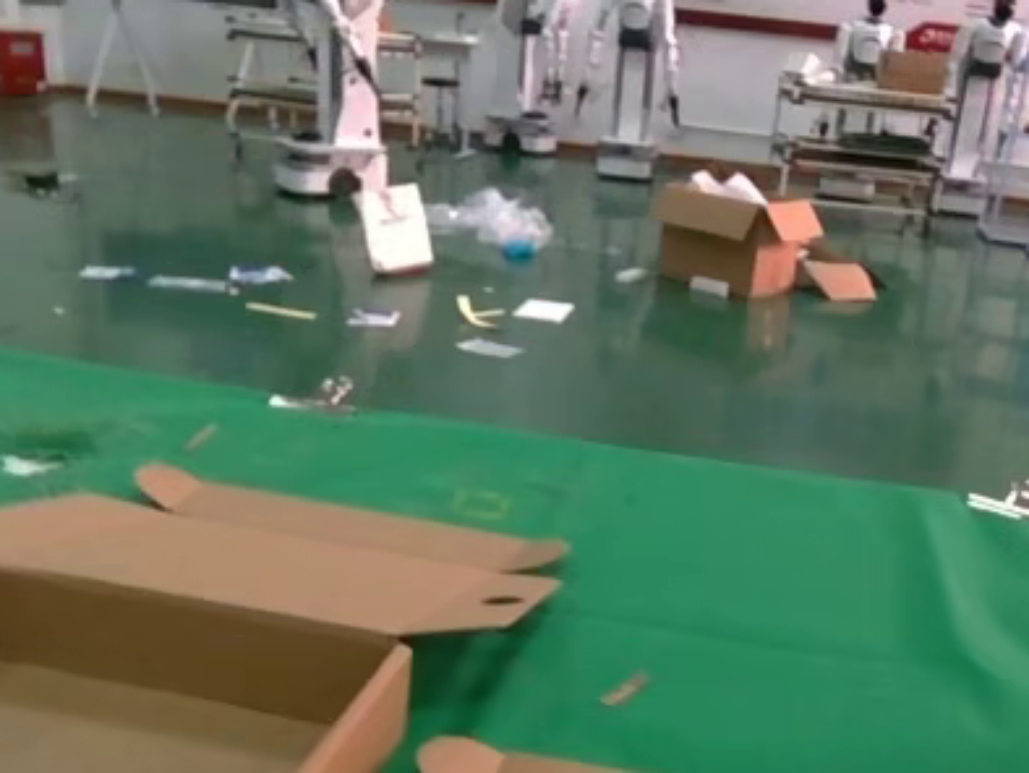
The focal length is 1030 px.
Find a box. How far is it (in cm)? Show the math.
Pixel: (735, 244)
Opposite edges: (661, 234), (798, 252)
Span in the image = sqrt((798 - 661)^2 + (252 - 234)^2) = 138 px
Physical span ≈ 61.9 cm
Depth = focal length * physical span / span in the image = 1030 * 61.9 / 138 = 462.0 cm
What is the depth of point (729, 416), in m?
3.183
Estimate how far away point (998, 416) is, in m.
3.440
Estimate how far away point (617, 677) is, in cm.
56.5
